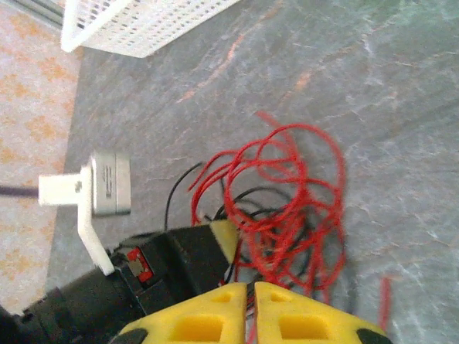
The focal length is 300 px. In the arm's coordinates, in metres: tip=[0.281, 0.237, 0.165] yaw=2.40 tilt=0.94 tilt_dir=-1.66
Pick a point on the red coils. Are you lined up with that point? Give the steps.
Red coils: pixel (300, 192)
Spot straight below the gripper: (391, 275)
Error right in the picture ~ -0.062 m
Error up in the picture ~ 0.064 m
Picture right, in the arm's axes = (cos(yaw), sin(yaw)) = (cos(2.40), sin(2.40)) = (-0.737, 0.675)
Picture up, in the arm's axes = (-sin(yaw), cos(yaw)) = (-0.675, -0.737)
Move = error right * picture right + error up * picture up = -0.062 * (-0.737, 0.675) + 0.064 * (-0.675, -0.737) = (0.002, -0.089) m
New position = tip + move = (0.281, 0.237) + (0.002, -0.089) = (0.283, 0.148) m
Length of the move = sqrt(0.002**2 + (-0.089)**2) = 0.089 m
Lined up (within 0.02 m)? 0.089 >= 0.02, so no
